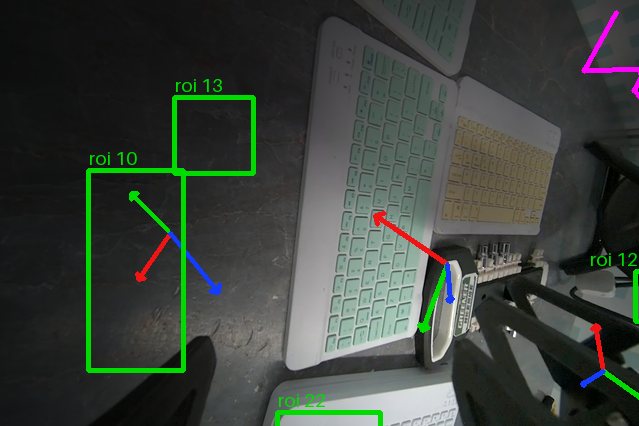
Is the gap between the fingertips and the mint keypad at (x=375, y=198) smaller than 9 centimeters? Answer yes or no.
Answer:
No.
